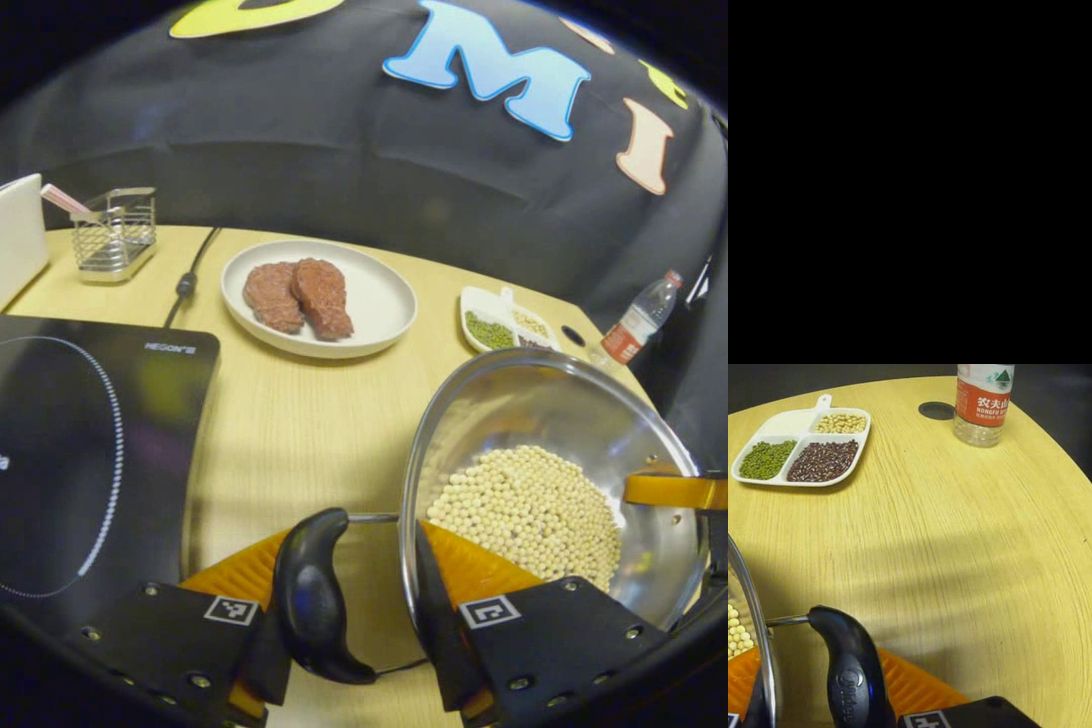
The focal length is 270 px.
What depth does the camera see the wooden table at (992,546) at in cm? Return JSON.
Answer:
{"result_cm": 22.8}
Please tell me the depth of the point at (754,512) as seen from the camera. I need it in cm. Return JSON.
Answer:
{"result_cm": 24.2}
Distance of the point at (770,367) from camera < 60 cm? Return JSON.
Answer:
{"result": true}
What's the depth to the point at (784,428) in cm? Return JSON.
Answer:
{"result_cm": 30.2}
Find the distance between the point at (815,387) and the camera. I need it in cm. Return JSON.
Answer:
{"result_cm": 39.2}
